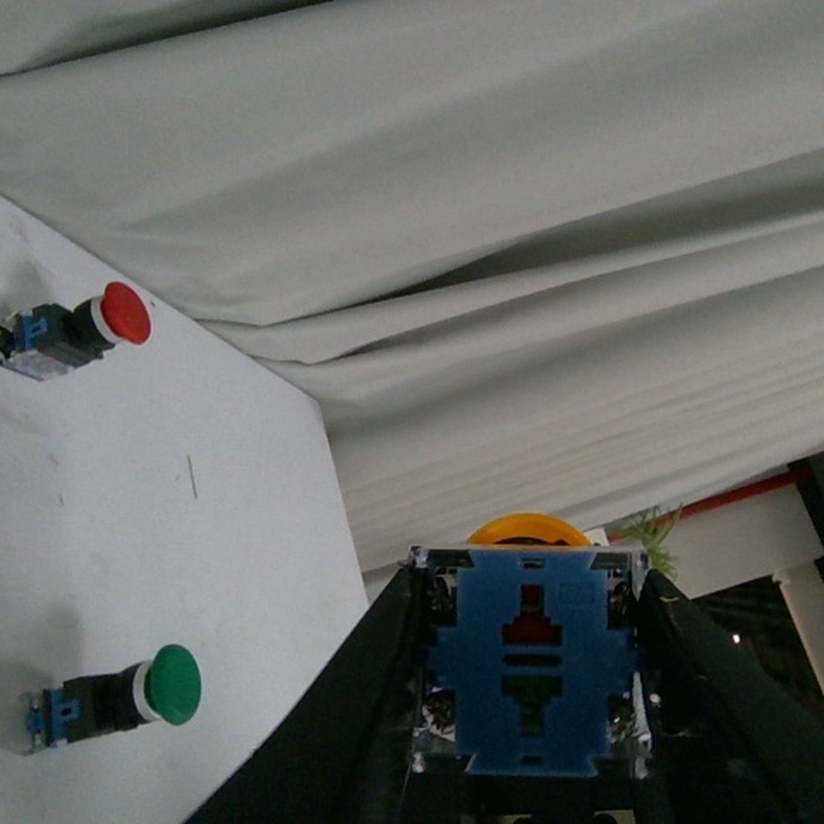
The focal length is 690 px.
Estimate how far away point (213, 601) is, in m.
0.54
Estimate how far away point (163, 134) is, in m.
0.41
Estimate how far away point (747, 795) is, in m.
0.07
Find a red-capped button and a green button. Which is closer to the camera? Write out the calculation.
Red-capped button: at (126, 313), depth ≈ 40.6 cm
Green button: at (172, 687), depth ≈ 33.1 cm
Depths: 33.1 < 40.6
Answer: green button
